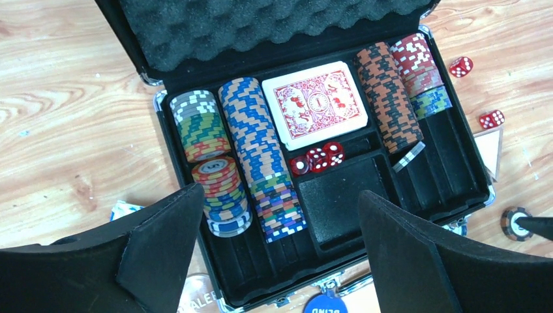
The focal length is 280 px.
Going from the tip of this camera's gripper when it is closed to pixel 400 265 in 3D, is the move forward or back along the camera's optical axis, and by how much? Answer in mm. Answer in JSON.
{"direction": "back", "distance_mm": 53}

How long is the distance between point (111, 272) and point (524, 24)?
525mm

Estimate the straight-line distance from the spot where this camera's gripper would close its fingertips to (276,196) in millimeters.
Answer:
93

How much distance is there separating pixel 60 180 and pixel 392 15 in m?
0.364

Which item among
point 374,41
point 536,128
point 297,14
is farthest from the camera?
point 536,128

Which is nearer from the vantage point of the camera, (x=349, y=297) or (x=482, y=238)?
(x=349, y=297)

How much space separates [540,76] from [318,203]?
35.2 centimetres

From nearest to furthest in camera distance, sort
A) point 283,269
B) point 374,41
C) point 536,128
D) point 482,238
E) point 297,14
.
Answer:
point 297,14
point 283,269
point 374,41
point 482,238
point 536,128

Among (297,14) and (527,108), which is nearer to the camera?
(297,14)

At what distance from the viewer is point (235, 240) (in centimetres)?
26.5

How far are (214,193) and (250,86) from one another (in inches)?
3.92

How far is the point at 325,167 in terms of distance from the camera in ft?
0.905

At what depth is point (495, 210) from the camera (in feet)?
1.083

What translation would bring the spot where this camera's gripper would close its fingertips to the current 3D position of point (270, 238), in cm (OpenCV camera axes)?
(-0.9, 5.0, 9.6)

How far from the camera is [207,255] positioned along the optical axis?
0.778 ft

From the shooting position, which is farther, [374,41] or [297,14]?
[374,41]

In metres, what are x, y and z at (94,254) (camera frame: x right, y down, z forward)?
(-0.043, 0.022, 0.064)

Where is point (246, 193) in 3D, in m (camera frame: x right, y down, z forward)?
(-0.032, 0.032, 0.258)

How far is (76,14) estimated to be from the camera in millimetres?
279

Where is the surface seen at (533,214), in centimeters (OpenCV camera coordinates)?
(30.6, 6.8, 33.8)

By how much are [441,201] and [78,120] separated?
1.220ft

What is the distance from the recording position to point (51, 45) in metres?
0.271

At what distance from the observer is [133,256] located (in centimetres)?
8.0

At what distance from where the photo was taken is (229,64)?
0.841 feet

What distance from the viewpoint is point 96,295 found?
2.57 inches

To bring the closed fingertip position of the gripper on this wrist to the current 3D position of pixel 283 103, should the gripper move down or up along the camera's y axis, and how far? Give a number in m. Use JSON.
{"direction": "up", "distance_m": 0.072}

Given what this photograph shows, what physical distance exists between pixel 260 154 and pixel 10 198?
22.8 cm
